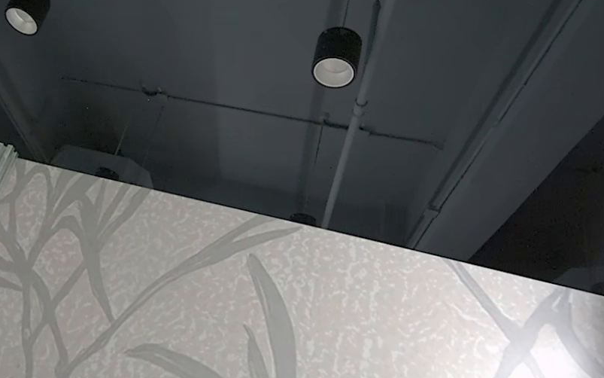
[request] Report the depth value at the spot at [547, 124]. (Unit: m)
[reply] ~2.854 m
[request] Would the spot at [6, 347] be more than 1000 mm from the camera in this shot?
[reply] no
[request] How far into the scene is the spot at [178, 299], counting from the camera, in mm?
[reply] ~762 mm
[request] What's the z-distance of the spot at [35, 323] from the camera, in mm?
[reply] ~712 mm
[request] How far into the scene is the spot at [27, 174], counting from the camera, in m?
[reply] ~0.823 m
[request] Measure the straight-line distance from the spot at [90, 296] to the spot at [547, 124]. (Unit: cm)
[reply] ~259.6 cm
